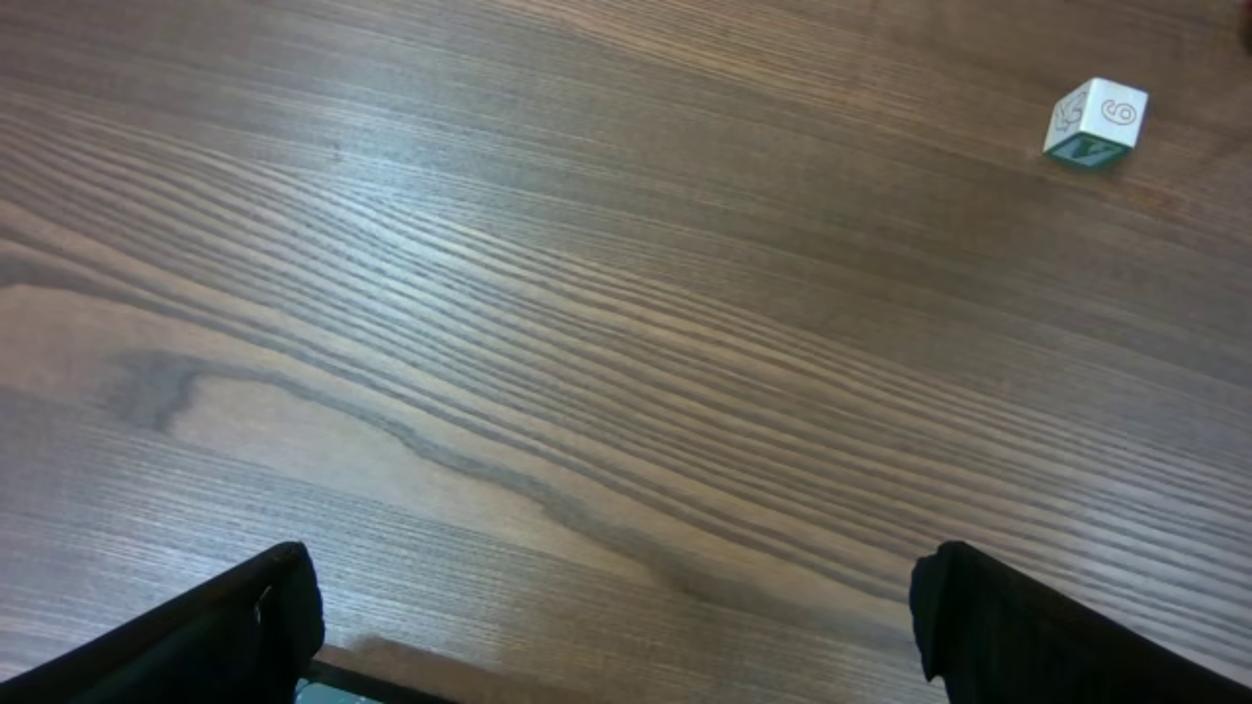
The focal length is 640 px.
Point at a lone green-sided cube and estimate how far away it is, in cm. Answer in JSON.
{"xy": [1096, 120], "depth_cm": 31.5}
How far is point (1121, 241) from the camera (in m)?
0.340
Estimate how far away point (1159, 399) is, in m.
0.332
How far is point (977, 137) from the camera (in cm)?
34.5
